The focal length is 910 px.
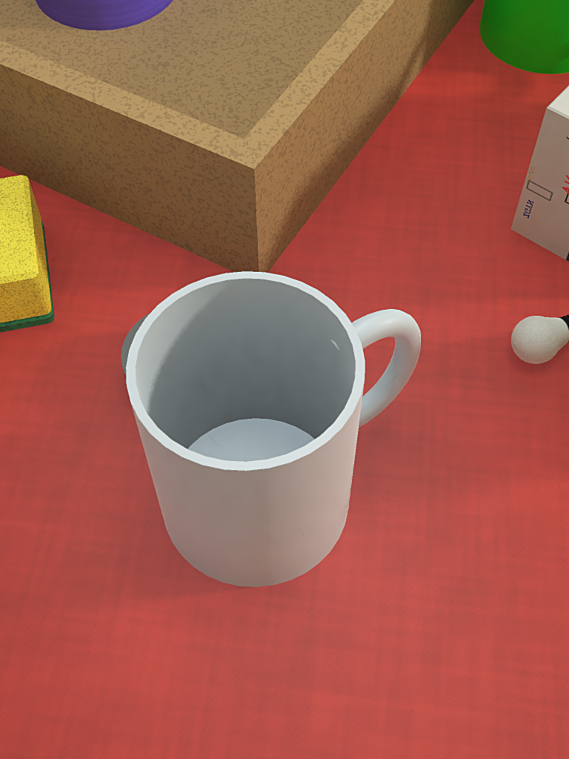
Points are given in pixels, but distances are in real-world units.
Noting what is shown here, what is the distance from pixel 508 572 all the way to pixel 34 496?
0.642 feet

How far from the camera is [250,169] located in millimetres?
380

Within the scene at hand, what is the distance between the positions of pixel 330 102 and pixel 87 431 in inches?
7.35

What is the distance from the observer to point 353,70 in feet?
1.416

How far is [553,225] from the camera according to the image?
438 millimetres

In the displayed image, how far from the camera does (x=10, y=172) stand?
484 mm

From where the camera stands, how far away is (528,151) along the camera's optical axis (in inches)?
19.29

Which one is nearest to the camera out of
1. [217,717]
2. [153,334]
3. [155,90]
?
[153,334]

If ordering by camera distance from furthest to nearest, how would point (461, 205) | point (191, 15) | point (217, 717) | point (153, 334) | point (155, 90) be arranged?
point (191, 15)
point (155, 90)
point (461, 205)
point (217, 717)
point (153, 334)

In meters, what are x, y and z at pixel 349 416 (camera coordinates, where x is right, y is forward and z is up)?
(0.020, 0.286, -0.011)

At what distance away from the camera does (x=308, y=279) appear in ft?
1.453

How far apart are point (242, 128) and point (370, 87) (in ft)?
0.248

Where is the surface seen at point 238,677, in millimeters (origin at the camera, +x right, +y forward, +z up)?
(-17, 340, -111)

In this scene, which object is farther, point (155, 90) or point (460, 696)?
point (155, 90)

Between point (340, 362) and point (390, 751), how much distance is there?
0.139 metres

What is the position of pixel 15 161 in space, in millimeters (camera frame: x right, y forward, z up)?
(-140, 475, 113)

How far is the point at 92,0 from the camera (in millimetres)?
527

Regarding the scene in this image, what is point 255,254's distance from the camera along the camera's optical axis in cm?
42.5

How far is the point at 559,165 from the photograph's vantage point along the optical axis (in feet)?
1.348

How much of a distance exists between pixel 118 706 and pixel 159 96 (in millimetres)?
330

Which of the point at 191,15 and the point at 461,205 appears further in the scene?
the point at 191,15

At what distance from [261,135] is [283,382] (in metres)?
0.108
